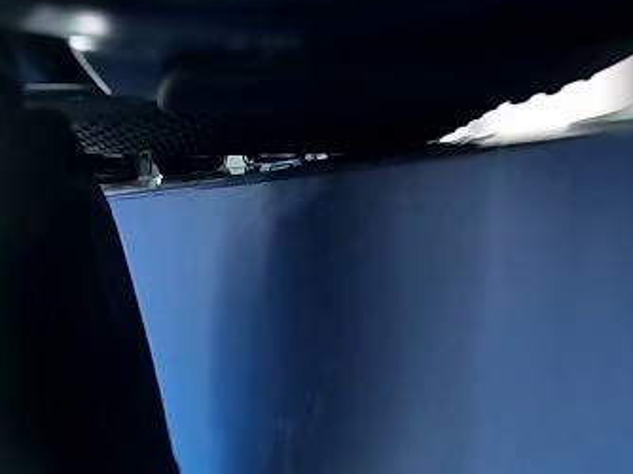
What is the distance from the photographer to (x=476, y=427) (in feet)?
0.335

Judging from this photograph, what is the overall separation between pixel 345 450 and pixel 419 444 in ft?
0.044

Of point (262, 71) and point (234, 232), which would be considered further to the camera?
point (234, 232)

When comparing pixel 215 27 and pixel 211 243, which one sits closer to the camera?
pixel 215 27

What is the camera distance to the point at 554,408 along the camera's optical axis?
9.9 centimetres

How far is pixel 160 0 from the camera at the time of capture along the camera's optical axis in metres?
0.064

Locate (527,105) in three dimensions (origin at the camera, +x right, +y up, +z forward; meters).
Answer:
(0.034, 0.021, 0.104)

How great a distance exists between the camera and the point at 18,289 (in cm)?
4.9

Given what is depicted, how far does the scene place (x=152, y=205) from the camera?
0.102 meters

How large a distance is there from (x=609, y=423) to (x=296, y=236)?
6.1 centimetres

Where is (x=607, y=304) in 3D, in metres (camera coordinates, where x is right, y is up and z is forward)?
(0.046, -0.011, 0.097)

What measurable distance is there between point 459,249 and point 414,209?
0.033ft

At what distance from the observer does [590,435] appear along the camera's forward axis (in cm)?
9.9

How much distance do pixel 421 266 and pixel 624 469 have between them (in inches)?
1.90

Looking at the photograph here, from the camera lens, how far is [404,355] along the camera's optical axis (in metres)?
0.101

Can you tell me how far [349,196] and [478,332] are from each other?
0.105ft

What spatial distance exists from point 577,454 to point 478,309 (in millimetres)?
30

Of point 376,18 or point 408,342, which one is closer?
point 376,18

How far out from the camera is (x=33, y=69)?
0.223 ft

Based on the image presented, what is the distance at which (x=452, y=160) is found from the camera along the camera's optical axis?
0.308 ft

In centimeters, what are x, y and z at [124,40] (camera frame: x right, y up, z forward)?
(-2.2, 2.2, 6.8)
